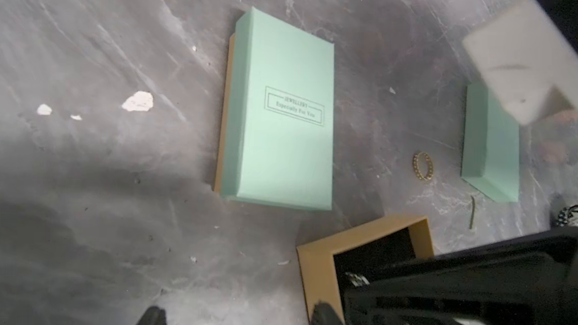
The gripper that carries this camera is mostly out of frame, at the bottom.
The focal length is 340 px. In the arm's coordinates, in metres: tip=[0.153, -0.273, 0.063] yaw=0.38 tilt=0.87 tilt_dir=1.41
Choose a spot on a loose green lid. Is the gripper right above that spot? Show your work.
Loose green lid: pixel (490, 143)
Going straight down, the gripper lands at: (174, 288)
Error right in the picture: about 0.240 m
Error up in the picture: about 0.078 m
Picture right, in the arm's axes = (cos(yaw), sin(yaw)) = (cos(0.38), sin(0.38)) = (0.929, 0.371)
Picture up, in the arm's axes = (-sin(yaw), cos(yaw)) = (-0.371, 0.929)
Move = error right * picture right + error up * picture up = 0.240 * (0.929, 0.371) + 0.078 * (-0.371, 0.929) = (0.194, 0.162) m
New position = tip + move = (0.153, -0.273) + (0.194, 0.162) = (0.347, -0.111) m
Length of the move = sqrt(0.194^2 + 0.162^2) = 0.253 m
Lined up (within 0.02 m)? 0.253 >= 0.02, so no
